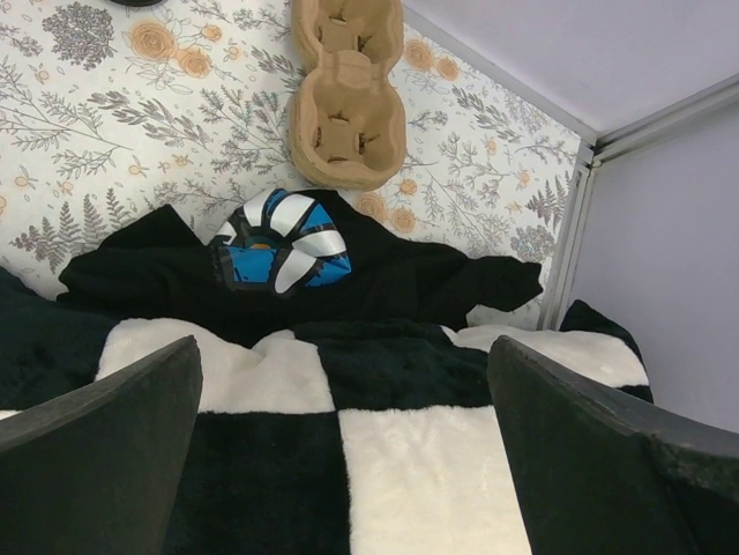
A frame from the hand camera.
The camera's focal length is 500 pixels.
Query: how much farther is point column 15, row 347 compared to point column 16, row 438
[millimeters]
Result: Roughly 208 mm.
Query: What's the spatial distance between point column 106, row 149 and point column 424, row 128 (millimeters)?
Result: Roughly 333 mm.
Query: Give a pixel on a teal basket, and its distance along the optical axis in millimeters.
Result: Teal basket not found.
